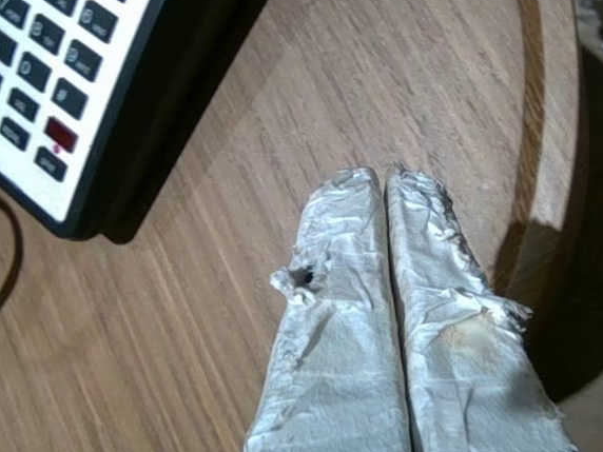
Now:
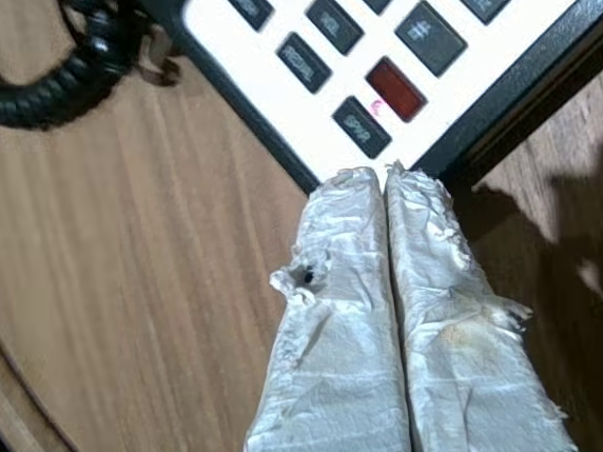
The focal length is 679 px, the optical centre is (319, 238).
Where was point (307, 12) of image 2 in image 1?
[8, 102]
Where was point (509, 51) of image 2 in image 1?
[107, 94]
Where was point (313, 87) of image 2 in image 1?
[22, 147]
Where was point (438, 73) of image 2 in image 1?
[77, 118]
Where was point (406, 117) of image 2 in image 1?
[70, 149]
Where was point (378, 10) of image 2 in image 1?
[41, 89]
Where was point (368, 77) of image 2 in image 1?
[45, 131]
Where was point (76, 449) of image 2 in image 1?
out of view
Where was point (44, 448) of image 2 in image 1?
out of view
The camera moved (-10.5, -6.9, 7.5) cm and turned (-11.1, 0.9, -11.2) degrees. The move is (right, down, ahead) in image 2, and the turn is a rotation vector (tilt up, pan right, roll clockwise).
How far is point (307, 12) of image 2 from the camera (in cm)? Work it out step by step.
In image 1: (8, 102)
Lens distortion: small
Corrected for the turn = (8, 102) rotated by (11.1, -0.9, 11.2) degrees = (21, -108)
Disparity in x = 21 - 307 = -286 px
Pixels from centre = 21 - 319 = -298 px
Depth = (focal length * move right - pixels from centre * move ahead) / disparity = (679 * (-10.5) - (-298) * 7.5) / (-286) = (-7129.5 - (-2235)) / (-286) = -4894.5 / (-286) = 17.1 cm
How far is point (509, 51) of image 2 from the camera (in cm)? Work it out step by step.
In image 1: (107, 94)
Lens distortion: small
Corrected for the turn = (107, 94) rotated by (11.1, -0.9, 11.2) degrees = (128, -95)
Disparity in x = 128 - 509 = -381 px
Pixels from centre = 128 - 319 = -191 px
Depth = (focal length * move right - pixels from centre * move ahead) / disparity = (679 * (-10.5) - (-191) * 7.5) / (-381) = (-7129.5 - (-1432.5)) / (-381) = -5697 / (-381) = 15.0 cm
